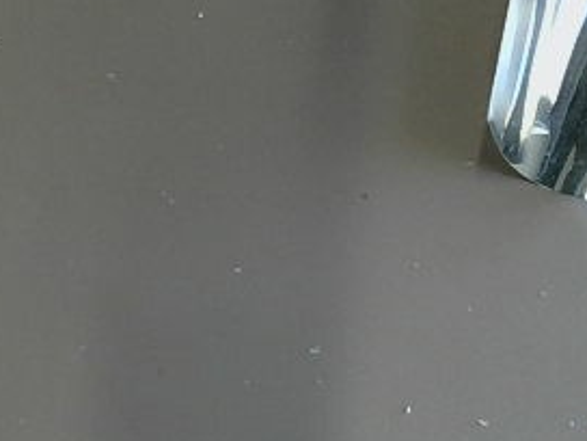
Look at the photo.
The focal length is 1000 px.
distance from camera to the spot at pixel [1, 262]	40.7 centimeters
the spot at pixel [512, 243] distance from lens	38.3 centimeters
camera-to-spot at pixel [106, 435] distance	40.2 centimeters
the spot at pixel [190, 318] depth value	39.8 centimeters
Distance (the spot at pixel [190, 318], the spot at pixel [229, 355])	2.1 centimeters
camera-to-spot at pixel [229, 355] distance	39.6 centimeters
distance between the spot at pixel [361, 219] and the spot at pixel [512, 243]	6.0 centimeters
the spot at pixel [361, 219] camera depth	39.0 centimeters
